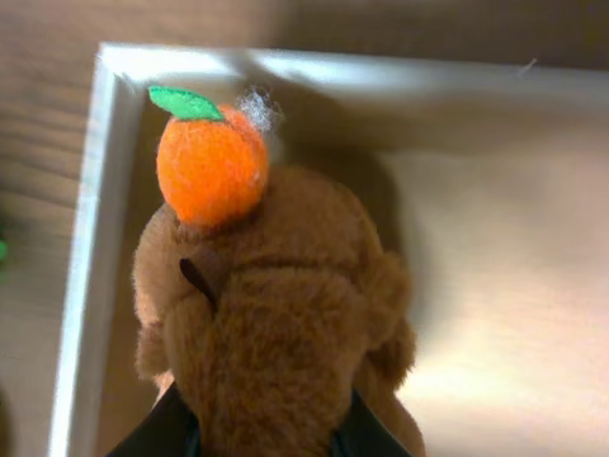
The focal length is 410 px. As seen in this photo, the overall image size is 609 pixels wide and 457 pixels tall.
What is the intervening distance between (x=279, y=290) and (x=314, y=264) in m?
0.01

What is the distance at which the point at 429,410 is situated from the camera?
183 mm

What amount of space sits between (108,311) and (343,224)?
157 millimetres

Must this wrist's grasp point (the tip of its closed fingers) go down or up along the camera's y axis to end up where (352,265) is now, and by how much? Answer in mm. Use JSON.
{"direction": "up", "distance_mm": 26}

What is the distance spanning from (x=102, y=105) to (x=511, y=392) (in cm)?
22.8

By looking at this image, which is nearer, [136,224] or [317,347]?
[317,347]

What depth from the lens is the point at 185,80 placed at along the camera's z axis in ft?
0.62

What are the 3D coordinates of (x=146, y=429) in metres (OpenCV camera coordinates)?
(-0.024, 0.031, 0.060)

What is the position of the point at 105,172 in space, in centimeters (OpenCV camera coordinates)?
(-10.0, -2.8, 19.8)

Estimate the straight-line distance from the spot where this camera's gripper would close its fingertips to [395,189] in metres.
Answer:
0.11

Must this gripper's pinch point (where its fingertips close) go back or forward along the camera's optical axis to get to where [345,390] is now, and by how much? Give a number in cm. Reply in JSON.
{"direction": "back", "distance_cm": 2.0}

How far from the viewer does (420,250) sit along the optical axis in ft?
0.59

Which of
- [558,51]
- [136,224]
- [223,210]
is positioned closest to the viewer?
[223,210]

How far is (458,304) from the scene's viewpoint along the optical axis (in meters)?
0.18

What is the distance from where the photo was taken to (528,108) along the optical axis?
17.4cm

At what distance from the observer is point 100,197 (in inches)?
7.82

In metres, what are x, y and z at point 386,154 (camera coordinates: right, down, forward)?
(0.034, -0.032, 0.181)

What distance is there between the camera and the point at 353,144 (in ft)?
0.60

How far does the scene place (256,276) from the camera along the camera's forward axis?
0.08 m

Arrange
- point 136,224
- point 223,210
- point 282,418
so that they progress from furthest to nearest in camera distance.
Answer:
point 136,224 → point 223,210 → point 282,418

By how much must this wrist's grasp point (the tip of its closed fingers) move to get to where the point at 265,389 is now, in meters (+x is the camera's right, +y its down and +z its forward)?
(0.004, -0.007, -0.024)

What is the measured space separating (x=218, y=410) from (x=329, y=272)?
0.116 ft

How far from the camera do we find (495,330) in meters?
0.18

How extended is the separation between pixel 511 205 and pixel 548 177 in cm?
1.7

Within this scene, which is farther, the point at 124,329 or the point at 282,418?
the point at 124,329

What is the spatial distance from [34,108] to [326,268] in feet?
0.65

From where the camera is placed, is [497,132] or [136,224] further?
[136,224]
